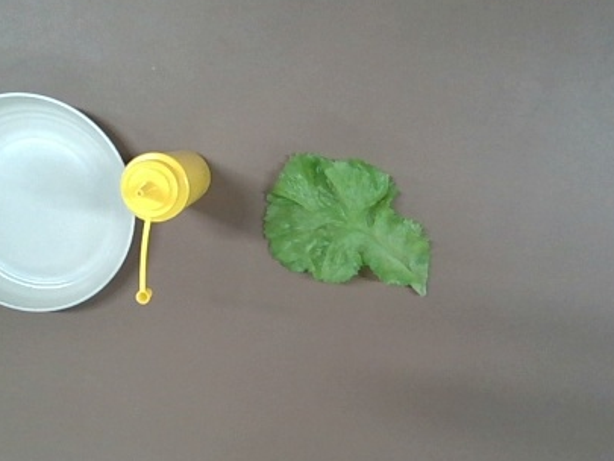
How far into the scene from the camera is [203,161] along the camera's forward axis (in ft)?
1.722

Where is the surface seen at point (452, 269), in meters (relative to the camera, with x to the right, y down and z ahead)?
(0.134, 0.037, 0.550)

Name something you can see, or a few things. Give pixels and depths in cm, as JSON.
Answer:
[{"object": "lettuce", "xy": [340, 223], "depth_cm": 53.3}]

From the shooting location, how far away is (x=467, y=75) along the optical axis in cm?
52.4

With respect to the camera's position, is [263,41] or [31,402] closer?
[263,41]

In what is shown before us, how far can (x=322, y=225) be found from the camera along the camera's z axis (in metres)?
0.534

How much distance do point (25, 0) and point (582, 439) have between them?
0.662 metres

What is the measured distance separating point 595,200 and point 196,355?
0.395m

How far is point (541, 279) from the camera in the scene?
0.549 metres

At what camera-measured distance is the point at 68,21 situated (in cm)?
52.0

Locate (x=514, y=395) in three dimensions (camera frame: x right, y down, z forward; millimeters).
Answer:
(200, 160, 566)

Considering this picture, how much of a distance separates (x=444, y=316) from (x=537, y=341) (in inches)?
3.59

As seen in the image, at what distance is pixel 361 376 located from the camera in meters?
0.566

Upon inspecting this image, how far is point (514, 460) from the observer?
57.6 centimetres

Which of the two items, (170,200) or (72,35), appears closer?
(170,200)

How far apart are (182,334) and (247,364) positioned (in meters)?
0.070

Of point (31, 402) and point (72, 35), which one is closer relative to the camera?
point (72, 35)

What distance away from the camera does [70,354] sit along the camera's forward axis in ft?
1.856
